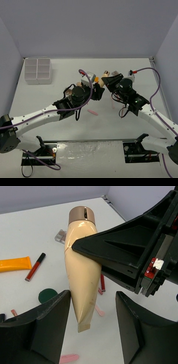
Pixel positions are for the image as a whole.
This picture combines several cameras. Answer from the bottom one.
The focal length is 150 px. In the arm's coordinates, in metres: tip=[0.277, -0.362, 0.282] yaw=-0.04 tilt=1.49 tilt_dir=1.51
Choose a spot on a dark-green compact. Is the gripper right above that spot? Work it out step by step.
Dark-green compact: pixel (47, 295)
Where the gripper would land: (93, 293)
Error right in the picture ~ -0.063 m
Error up in the picture ~ 0.110 m
Picture right, in the arm's axes = (cos(yaw), sin(yaw)) = (cos(-0.04), sin(-0.04)) = (0.999, -0.040)
Picture up, in the arm's axes = (-sin(yaw), cos(yaw)) = (0.040, 0.999)
Move = error right * picture right + error up * picture up = -0.063 * (0.999, -0.040) + 0.110 * (0.040, 0.999) = (-0.059, 0.112) m
Goal = tip + move = (0.277, -0.362) + (-0.059, 0.112) = (0.218, -0.250) m
Length of the move = sqrt((-0.059)**2 + 0.112**2) = 0.127 m
Lined up (within 0.02 m)? 0.127 >= 0.02, so no
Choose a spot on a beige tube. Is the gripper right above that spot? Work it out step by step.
Beige tube: pixel (82, 271)
Where the gripper would land: (93, 293)
Error right in the picture ~ -0.015 m
Error up in the picture ~ 0.017 m
Picture right, in the arm's axes = (cos(yaw), sin(yaw)) = (cos(-0.04), sin(-0.04)) = (0.999, -0.040)
Picture up, in the arm's axes = (-sin(yaw), cos(yaw)) = (0.040, 0.999)
Move = error right * picture right + error up * picture up = -0.015 * (0.999, -0.040) + 0.017 * (0.040, 0.999) = (-0.014, 0.018) m
Goal = tip + move = (0.277, -0.362) + (-0.014, 0.018) = (0.263, -0.344) m
Length of the move = sqrt((-0.014)**2 + 0.018**2) = 0.023 m
Lined up (within 0.02 m)? 0.023 >= 0.02, so no
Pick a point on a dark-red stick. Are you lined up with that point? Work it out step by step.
Dark-red stick: pixel (35, 267)
Where the gripper would land: (93, 293)
Error right in the picture ~ -0.115 m
Error up in the picture ~ 0.193 m
Picture right, in the arm's axes = (cos(yaw), sin(yaw)) = (cos(-0.04), sin(-0.04)) = (0.999, -0.040)
Picture up, in the arm's axes = (-sin(yaw), cos(yaw)) = (0.040, 0.999)
Move = error right * picture right + error up * picture up = -0.115 * (0.999, -0.040) + 0.193 * (0.040, 0.999) = (-0.107, 0.197) m
Goal = tip + move = (0.277, -0.362) + (-0.107, 0.197) = (0.170, -0.165) m
Length of the move = sqrt((-0.107)**2 + 0.197**2) = 0.224 m
Lined up (within 0.02 m)? 0.224 >= 0.02, so no
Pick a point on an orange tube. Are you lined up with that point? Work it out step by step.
Orange tube: pixel (11, 264)
Where the gripper would land: (93, 293)
Error right in the picture ~ -0.174 m
Error up in the picture ~ 0.183 m
Picture right, in the arm's axes = (cos(yaw), sin(yaw)) = (cos(-0.04), sin(-0.04)) = (0.999, -0.040)
Picture up, in the arm's axes = (-sin(yaw), cos(yaw)) = (0.040, 0.999)
Move = error right * picture right + error up * picture up = -0.174 * (0.999, -0.040) + 0.183 * (0.040, 0.999) = (-0.167, 0.190) m
Goal = tip + move = (0.277, -0.362) + (-0.167, 0.190) = (0.110, -0.172) m
Length of the move = sqrt((-0.167)**2 + 0.190**2) = 0.253 m
Lined up (within 0.02 m)? 0.253 >= 0.02, so no
